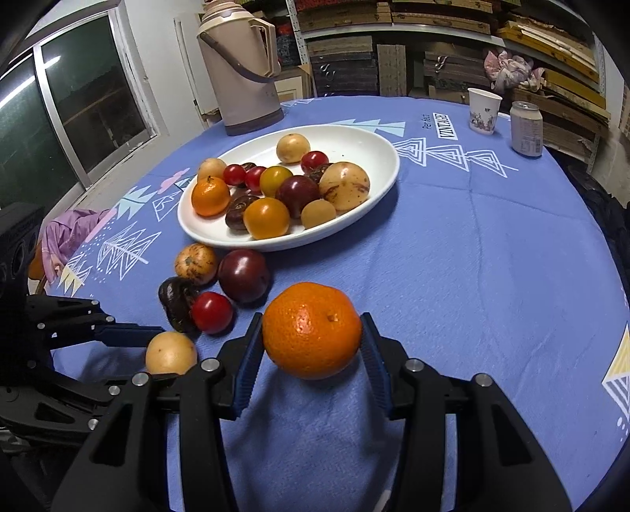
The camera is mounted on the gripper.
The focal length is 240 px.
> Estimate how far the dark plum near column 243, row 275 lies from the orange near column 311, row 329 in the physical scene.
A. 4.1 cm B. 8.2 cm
B
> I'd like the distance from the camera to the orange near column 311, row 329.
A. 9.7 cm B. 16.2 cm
A
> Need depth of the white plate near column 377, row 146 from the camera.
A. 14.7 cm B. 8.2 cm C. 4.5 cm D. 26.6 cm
D
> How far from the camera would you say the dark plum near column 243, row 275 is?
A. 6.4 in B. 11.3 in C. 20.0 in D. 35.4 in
A
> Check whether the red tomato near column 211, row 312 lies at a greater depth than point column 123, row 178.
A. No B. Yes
A
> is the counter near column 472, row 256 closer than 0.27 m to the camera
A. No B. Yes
B
